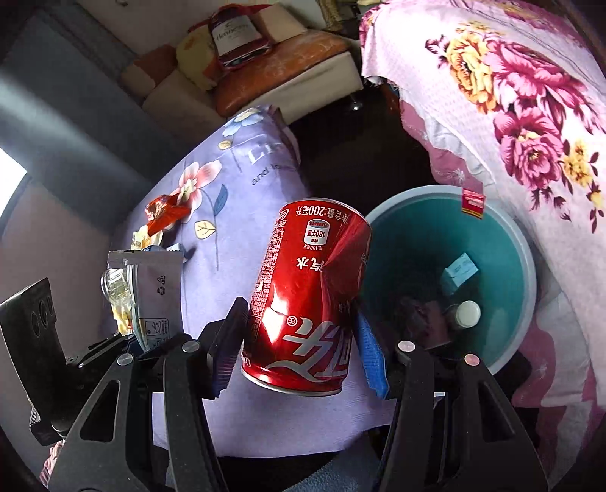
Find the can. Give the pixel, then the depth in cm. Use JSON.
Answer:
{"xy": [307, 295], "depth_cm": 9.5}

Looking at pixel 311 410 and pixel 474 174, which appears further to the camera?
pixel 474 174

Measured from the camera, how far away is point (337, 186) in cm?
92.7

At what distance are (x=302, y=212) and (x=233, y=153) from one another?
1.087 feet

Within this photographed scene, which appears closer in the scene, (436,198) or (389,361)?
(389,361)

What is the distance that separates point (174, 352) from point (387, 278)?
13.72 inches

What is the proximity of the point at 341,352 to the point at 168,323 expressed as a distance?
5.90 inches

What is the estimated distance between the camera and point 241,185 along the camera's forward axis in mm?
327

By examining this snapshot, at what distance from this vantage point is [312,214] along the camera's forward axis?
10.9cm

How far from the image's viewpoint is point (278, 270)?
105 mm

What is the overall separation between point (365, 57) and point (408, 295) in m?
0.550

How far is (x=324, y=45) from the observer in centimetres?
70.2

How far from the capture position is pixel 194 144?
0.921m

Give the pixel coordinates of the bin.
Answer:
(504, 242)

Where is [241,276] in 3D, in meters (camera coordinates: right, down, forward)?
(-0.065, 0.036, 0.255)

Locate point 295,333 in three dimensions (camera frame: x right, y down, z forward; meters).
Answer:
(-0.002, 0.037, 0.091)

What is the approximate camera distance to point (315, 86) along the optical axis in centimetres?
83.7

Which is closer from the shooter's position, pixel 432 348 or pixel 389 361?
pixel 389 361

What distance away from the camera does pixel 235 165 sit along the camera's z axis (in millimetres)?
362
